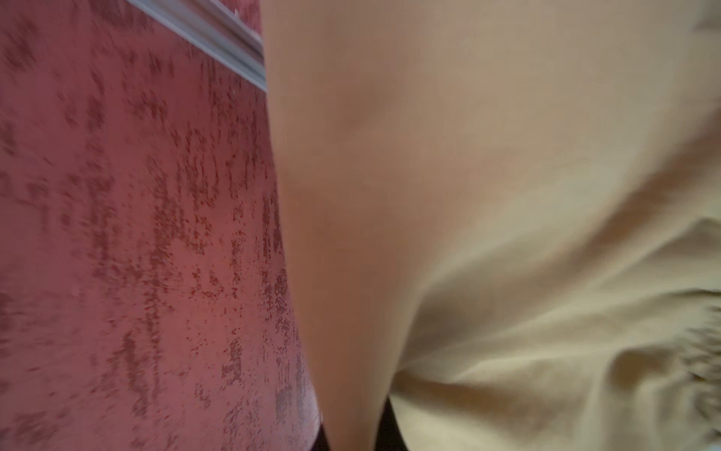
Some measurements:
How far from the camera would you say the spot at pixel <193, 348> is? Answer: ~244 mm
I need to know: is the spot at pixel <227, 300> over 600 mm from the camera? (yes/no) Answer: No
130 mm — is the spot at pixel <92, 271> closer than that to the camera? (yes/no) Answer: No
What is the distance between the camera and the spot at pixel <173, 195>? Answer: ~242 mm
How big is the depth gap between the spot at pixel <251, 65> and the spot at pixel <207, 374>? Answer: ~70 mm
